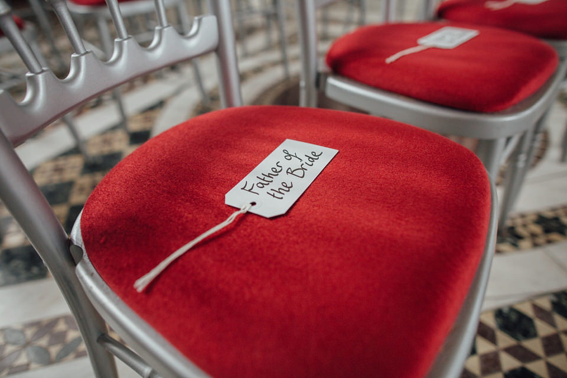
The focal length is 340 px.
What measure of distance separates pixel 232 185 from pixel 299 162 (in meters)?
0.08

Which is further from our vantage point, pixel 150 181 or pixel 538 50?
pixel 538 50

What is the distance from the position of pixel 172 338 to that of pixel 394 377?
0.49 feet

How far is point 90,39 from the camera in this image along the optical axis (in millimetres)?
2574

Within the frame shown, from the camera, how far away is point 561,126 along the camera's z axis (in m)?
1.32

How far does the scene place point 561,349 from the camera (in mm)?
631

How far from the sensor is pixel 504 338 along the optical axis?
654mm

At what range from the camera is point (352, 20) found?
263 cm

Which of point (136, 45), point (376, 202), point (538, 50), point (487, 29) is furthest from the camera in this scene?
point (487, 29)

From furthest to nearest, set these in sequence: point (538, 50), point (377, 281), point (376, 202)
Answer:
point (538, 50) → point (376, 202) → point (377, 281)

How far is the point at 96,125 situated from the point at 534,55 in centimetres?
150

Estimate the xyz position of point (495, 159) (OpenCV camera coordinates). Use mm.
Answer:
(310, -43, 503)

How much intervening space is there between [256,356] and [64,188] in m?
1.13

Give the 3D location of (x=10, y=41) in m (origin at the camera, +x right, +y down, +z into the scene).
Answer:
(-0.25, -0.13, 0.31)

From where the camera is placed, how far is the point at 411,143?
39 centimetres

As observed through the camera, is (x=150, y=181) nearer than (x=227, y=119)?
Yes

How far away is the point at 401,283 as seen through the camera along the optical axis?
9.7 inches

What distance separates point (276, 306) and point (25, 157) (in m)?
1.43

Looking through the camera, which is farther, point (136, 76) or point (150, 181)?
point (136, 76)

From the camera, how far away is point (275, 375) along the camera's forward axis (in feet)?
0.69

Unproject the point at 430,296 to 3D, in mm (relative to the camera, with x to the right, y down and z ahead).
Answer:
(105, 76, 244)

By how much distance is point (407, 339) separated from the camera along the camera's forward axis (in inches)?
8.8

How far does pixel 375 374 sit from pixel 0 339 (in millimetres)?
828
